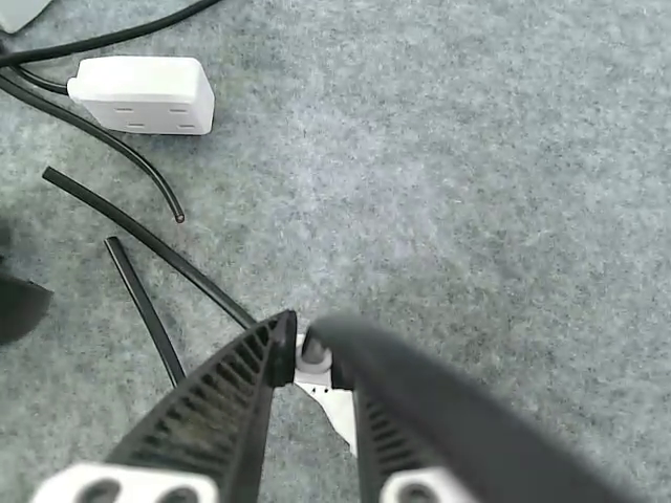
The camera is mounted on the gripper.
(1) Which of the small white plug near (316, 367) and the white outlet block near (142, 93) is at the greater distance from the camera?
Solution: white outlet block
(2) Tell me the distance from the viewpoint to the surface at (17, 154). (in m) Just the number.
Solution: 0.212
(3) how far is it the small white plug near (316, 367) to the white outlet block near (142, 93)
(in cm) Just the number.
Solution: 13.5
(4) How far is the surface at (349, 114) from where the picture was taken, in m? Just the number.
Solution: 0.226
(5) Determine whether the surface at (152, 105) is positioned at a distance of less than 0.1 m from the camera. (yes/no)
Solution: No.
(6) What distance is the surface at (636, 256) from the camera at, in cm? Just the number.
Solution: 21.5
